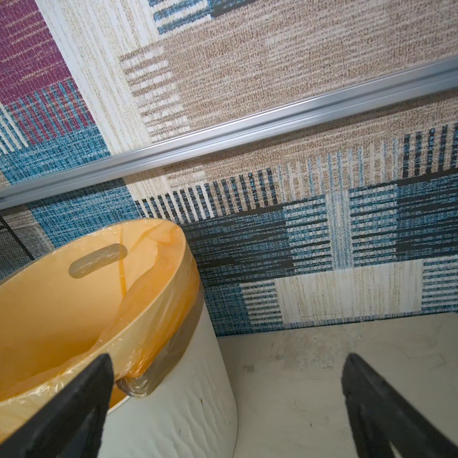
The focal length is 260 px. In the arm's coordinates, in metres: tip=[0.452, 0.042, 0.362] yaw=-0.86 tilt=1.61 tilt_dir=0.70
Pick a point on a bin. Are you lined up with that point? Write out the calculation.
Bin: at (109, 296)
Going straight down, the gripper lands: below the image
Error right in the image ≈ -0.238 m
Error up in the image ≈ 0.281 m
Image right, in the arm's axes = (cos(yaw), sin(yaw)) = (cos(-0.86), sin(-0.86)) = (0.652, -0.758)
Image up, in the arm's axes = (-sin(yaw), cos(yaw)) = (0.758, 0.652)
Move = error right × image right + error up × image up = -0.238 × (0.652, -0.758) + 0.281 × (0.758, 0.652) = (0.058, 0.364) m
Target = tip + move = (0.452, 0.042) + (0.058, 0.364) = (0.510, 0.406) m
Distance to move = √(0.058² + 0.364²) = 0.369 m
Lined up (within 0.02 m)? 0.369 ≥ 0.02, so no
